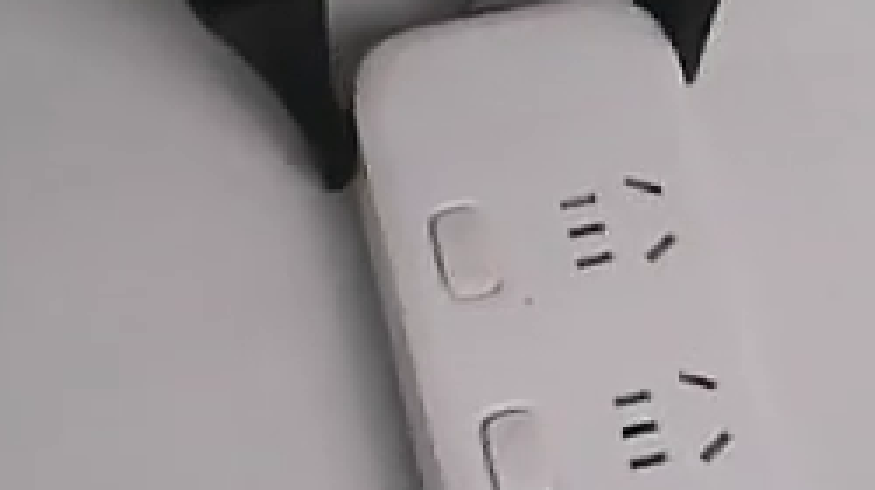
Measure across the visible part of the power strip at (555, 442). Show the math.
Physical span: about 7.0 cm
Edge pixels: (424, 477), (763, 389)
Span in pixels = sqrt((763 - 424)^2 + (477 - 389)^2) = 350 px
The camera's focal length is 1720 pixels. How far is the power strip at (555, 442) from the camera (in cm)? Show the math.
Depth = focal length * physical span / span in pixels = 1720 * 7.0 / 350 = 34.4 cm
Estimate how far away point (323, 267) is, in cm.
36.4
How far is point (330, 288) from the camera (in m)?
0.363
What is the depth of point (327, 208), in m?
0.368
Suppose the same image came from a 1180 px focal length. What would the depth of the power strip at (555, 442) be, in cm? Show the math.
Depth = focal length * physical span / span in pixels = 1180 * 7.0 / 350 = 23.6 cm
